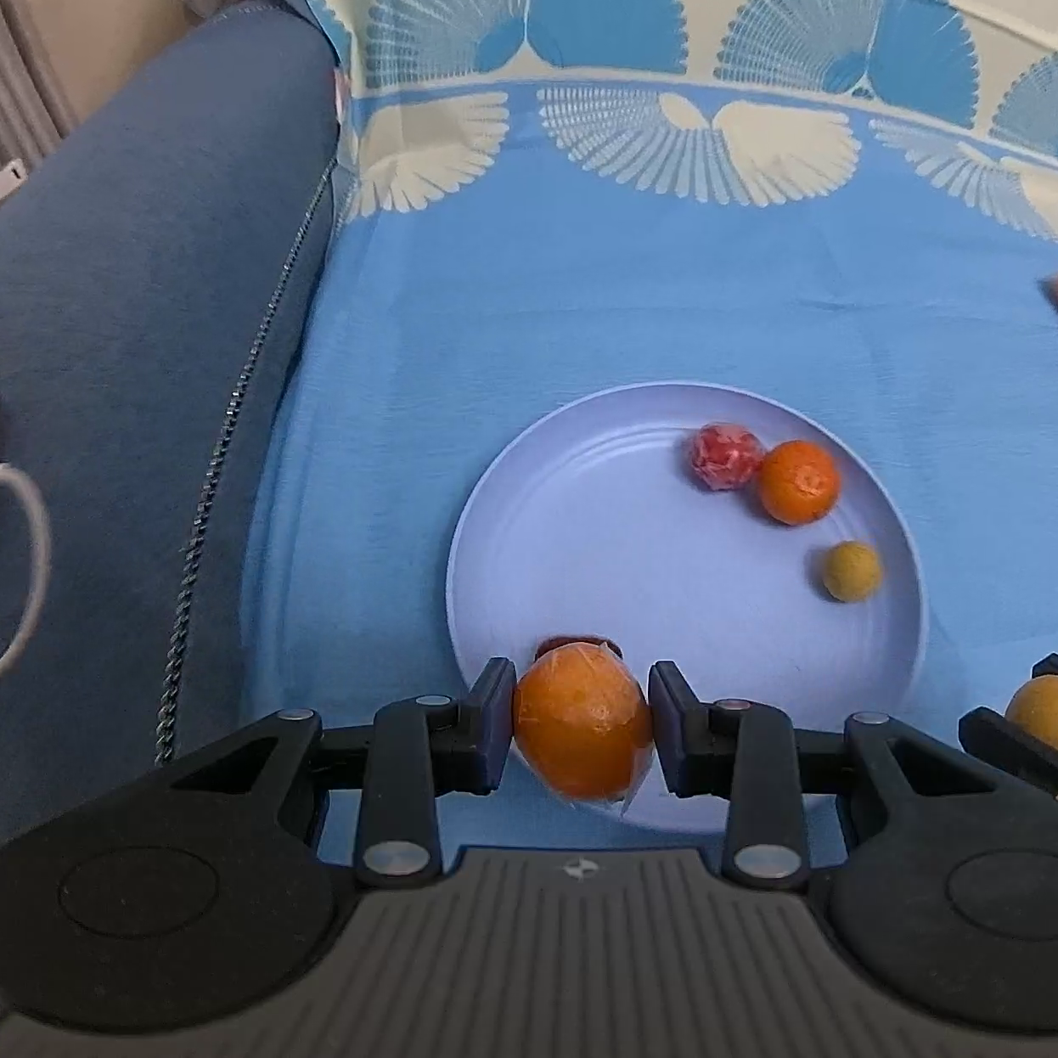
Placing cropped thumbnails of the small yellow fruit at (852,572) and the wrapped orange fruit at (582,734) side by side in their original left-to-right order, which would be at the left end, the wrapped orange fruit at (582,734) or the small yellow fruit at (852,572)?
The wrapped orange fruit.

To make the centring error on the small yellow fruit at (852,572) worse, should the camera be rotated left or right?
Left.

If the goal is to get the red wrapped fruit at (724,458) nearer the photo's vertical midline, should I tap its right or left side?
Right.

